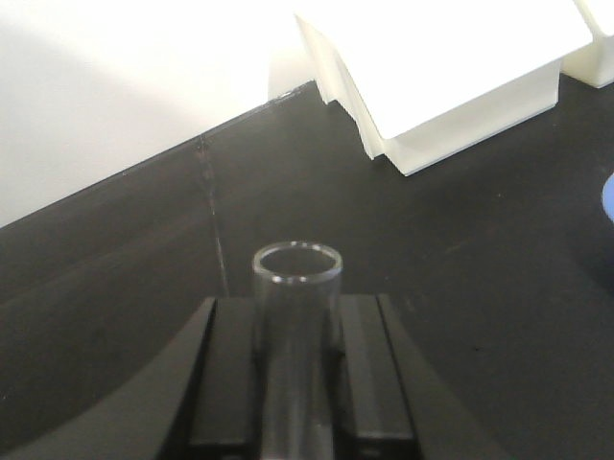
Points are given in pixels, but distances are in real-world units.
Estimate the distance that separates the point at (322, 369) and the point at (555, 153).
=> 0.30 m
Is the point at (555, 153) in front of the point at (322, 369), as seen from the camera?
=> no
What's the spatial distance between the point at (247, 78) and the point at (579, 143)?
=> 0.37 m
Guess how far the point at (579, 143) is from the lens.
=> 0.33 m
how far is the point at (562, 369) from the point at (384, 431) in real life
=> 0.19 m
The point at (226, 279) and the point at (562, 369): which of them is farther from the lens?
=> the point at (226, 279)
